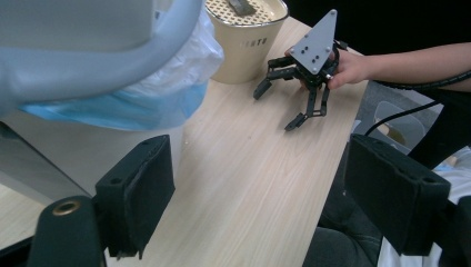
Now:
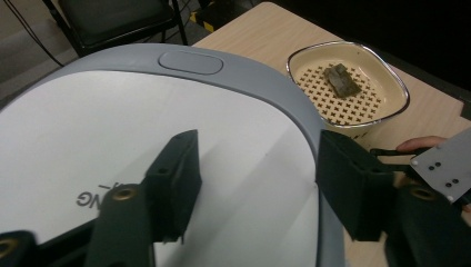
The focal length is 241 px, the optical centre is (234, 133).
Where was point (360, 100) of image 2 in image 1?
[255, 19]
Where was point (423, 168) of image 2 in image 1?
[298, 53]
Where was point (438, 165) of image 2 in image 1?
[306, 48]
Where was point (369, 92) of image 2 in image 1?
[262, 14]
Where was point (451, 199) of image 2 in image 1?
[315, 70]
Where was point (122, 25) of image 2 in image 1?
out of view
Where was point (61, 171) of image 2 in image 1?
out of view
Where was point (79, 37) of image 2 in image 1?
out of view
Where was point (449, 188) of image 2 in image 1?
[314, 63]
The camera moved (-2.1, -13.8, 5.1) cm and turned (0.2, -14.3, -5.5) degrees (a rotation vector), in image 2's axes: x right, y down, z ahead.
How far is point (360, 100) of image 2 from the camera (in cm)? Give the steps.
In image 1: (255, 19)
Lens distortion: small
Corrected for the turn = (255, 19) rotated by (-0.2, 14.3, 5.5) degrees = (330, 19)
Shift in y = 19 - 100 = -81 px
Pixels from centre = 19 - 133 = -114 px
Depth = (focal length * move down - pixels from centre * move ahead) / shift = (241 * (-13.8) - (-114) * 5.1) / (-81) = (-3325.8 - (-581.4)) / (-81) = -2744.4 / (-81) = 33.9 cm
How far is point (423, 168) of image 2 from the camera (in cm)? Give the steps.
In image 1: (298, 53)
Lens distortion: small
Corrected for the turn = (298, 53) rotated by (-0.2, 14.3, 5.5) degrees = (377, 55)
Shift in y = 55 - 168 = -113 px
Pixels from centre = 55 - 133 = -78 px
Depth = (focal length * move down - pixels from centre * move ahead) / shift = (241 * (-13.8) - (-78) * 5.1) / (-113) = (-3325.8 - (-397.8)) / (-113) = -2928 / (-113) = 25.9 cm
